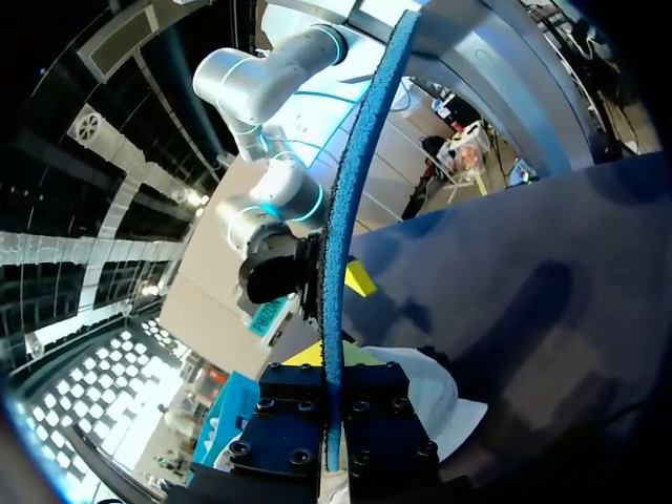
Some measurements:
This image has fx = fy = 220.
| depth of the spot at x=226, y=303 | 219 centimeters. |
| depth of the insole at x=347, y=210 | 6 centimeters. |
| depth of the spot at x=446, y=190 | 196 centimeters. |
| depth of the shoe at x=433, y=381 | 13 centimeters. |
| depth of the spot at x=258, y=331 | 167 centimeters. |
